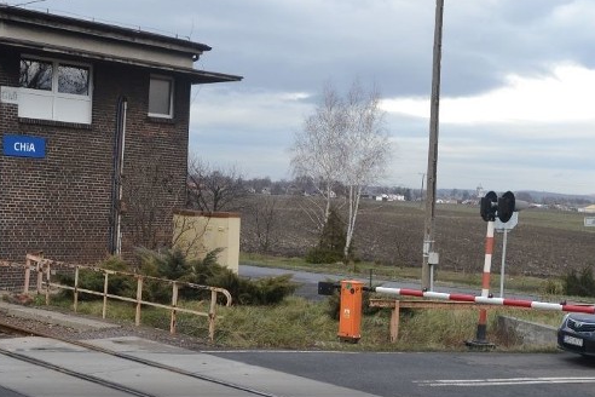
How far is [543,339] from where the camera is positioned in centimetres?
2000

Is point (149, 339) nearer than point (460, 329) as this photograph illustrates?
Yes

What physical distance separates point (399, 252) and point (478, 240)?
22315 millimetres

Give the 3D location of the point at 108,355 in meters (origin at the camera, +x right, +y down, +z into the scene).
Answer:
(-2.79, 2.31, 13.88)

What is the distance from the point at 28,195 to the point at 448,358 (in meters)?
11.7

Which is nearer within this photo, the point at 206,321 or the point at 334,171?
the point at 206,321

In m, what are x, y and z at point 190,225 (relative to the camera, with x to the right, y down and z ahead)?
(-2.95, 0.75, 26.21)

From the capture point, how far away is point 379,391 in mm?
12442

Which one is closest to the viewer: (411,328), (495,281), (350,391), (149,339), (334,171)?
(350,391)

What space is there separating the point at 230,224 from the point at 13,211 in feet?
20.1

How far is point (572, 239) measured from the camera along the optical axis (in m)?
72.4

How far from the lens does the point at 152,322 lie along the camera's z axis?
1808 cm

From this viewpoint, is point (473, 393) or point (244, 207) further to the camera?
point (244, 207)

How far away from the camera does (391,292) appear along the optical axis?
16276mm

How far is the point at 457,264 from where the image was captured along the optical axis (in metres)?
48.6

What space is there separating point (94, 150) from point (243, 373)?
40.9 ft

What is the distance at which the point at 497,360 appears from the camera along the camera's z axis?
16274 millimetres

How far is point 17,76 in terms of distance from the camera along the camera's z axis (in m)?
22.5

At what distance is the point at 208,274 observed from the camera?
66.8 ft

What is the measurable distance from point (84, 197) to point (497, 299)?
13075 millimetres

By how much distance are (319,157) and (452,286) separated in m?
20.0

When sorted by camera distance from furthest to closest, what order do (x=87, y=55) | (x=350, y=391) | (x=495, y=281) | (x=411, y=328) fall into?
1. (x=495, y=281)
2. (x=87, y=55)
3. (x=411, y=328)
4. (x=350, y=391)

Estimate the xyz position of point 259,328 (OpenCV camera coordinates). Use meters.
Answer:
(-0.69, 2.36, 17.25)
